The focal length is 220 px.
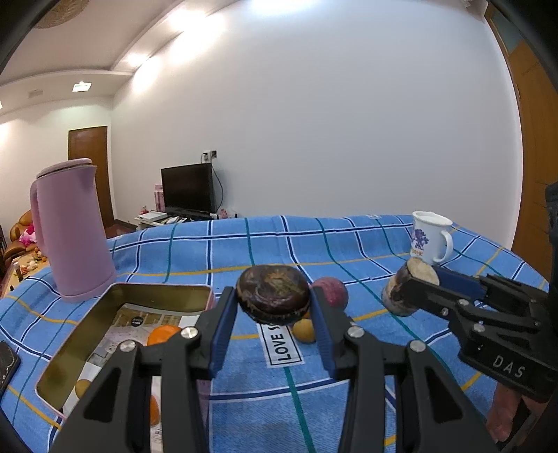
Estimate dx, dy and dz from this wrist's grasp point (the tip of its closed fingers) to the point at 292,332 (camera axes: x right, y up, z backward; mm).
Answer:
(22, -73, -96)

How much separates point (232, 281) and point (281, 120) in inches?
55.89

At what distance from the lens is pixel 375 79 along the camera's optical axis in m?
0.980

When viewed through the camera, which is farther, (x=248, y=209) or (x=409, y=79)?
(x=248, y=209)

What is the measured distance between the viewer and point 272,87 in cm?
133.0

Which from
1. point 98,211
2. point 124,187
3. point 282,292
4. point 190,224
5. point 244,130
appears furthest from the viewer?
point 124,187

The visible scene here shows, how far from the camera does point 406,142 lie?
1.038m

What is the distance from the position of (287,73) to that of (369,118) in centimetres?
70.6

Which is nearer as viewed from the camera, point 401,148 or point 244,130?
point 401,148

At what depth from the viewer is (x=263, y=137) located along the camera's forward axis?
59.19 inches

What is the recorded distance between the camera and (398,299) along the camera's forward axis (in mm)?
131

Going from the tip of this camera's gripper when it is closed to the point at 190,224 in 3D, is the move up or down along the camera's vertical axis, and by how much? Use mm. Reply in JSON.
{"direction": "up", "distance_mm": 65}

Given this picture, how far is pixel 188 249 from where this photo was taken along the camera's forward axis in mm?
380

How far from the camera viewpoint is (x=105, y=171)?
9.861 ft

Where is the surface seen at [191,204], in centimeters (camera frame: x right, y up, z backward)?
(-77.3, 32.4, -190.2)

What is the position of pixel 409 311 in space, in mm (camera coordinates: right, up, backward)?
(104, -56, -132)

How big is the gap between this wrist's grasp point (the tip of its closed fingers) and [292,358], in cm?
10.7

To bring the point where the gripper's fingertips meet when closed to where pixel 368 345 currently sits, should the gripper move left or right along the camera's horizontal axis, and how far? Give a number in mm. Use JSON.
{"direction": "right", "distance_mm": 36}

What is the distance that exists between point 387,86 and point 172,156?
7.061ft

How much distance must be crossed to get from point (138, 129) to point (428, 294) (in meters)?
3.388

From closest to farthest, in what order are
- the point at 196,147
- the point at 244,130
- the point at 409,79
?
the point at 409,79
the point at 244,130
the point at 196,147

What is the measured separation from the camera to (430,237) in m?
0.346

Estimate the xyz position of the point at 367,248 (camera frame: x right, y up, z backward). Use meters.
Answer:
(0.205, -0.023, -0.431)

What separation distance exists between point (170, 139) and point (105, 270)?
2.250 metres

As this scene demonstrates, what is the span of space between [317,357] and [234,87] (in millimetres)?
1939

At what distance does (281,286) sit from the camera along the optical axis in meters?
0.110

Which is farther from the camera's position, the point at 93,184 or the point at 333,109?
the point at 333,109
